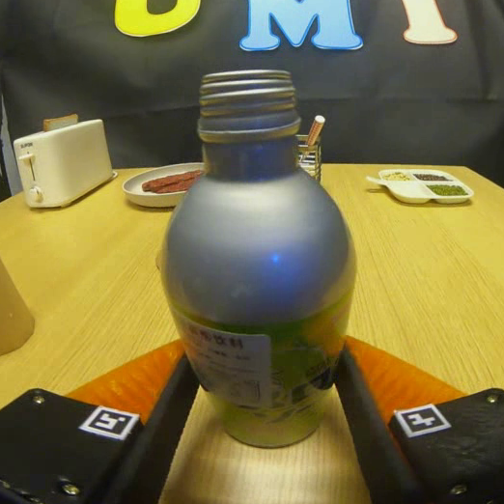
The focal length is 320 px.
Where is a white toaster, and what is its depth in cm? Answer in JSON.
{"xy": [62, 154], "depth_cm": 53.5}
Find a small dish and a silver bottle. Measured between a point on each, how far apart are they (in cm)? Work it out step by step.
Small dish: at (148, 200), depth ≈ 49.8 cm
Silver bottle: at (259, 258), depth ≈ 8.2 cm
Difference in the image plane ≈ 20.3 cm
Depth difference = 49.8 − 8.2 = 41.6 cm
Straight-line distance = √(difference in the image plane² + depth difference²) = √(20.3² + 41.6²) = 46.3 cm
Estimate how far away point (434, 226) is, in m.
0.392
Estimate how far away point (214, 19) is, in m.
0.692
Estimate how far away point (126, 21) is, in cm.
70.1
